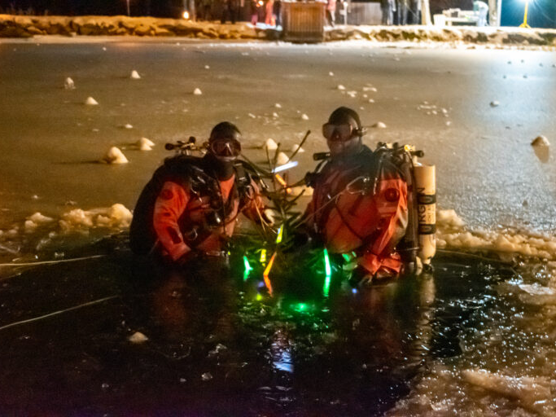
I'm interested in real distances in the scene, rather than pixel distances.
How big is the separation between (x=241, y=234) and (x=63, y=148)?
3354 mm

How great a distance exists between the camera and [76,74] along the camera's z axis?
522 inches

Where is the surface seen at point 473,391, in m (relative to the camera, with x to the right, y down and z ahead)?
(0.77, 0.72, 2.95)

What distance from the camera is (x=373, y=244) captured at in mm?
3909

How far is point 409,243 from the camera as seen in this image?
4.02 metres

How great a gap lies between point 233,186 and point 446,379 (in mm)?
1746

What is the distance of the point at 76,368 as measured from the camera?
3.12 metres

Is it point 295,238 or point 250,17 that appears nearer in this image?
point 295,238

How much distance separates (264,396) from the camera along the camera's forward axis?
2923 mm

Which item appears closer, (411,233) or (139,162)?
(411,233)

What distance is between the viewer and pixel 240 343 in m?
3.37

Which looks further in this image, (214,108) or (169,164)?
(214,108)

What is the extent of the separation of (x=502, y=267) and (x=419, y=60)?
1385cm

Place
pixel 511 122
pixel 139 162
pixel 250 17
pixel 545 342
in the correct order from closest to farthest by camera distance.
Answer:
1. pixel 545 342
2. pixel 139 162
3. pixel 511 122
4. pixel 250 17

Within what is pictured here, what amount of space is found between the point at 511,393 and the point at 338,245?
54.9 inches

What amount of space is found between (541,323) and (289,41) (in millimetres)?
20388

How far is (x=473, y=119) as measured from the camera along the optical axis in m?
9.48

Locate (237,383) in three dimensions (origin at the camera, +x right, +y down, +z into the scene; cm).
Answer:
(-16, 70, 302)

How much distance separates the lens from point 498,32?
23.9m

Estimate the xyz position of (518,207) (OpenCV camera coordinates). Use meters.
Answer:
(1.81, -0.01, 5.66)

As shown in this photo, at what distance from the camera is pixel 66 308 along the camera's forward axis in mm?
3768

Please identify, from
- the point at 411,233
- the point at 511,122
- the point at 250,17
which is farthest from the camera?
the point at 250,17

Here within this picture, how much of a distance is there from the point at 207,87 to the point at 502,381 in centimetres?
939
